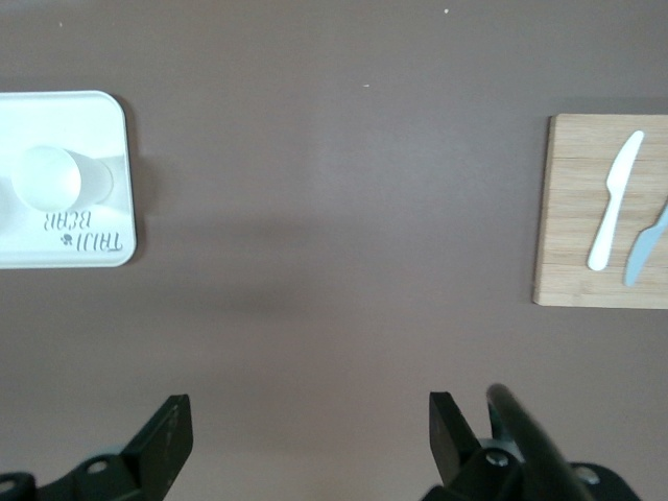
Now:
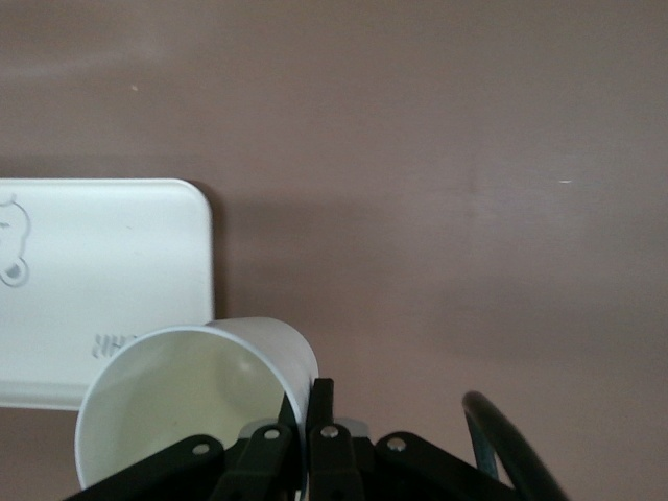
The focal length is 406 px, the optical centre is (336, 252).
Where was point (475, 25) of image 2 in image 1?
out of view
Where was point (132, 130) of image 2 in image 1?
[63, 58]
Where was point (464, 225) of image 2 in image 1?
[302, 119]
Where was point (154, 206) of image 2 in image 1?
[84, 113]
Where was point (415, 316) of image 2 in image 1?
[274, 185]
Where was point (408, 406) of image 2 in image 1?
[273, 250]
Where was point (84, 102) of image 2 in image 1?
[23, 36]
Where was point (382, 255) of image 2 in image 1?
[248, 142]
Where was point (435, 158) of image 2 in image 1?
[279, 72]
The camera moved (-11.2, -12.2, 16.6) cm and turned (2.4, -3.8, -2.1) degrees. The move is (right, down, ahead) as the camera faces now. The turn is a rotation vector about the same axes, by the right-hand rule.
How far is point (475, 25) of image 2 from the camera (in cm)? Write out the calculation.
Match in image 1: out of view, so can't triangulate
Depth ≈ 32.6 cm
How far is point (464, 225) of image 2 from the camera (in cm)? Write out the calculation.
Match in image 1: (302, 119)
Lens distortion: small
Corrected for the turn = (302, 119) rotated by (-2.4, 3.8, 2.1) degrees = (334, 137)
Disparity in x = 334 - 464 = -130 px
Pixels from centre = 334 - 336 = -2 px
Depth = (focal length * move right - pixels from centre * move ahead) / disparity = (406 * (-11.2) - (-2) * 16.6) / (-130) = (-4547.2 - (-33.2)) / (-130) = -4514 / (-130) = 34.7 cm
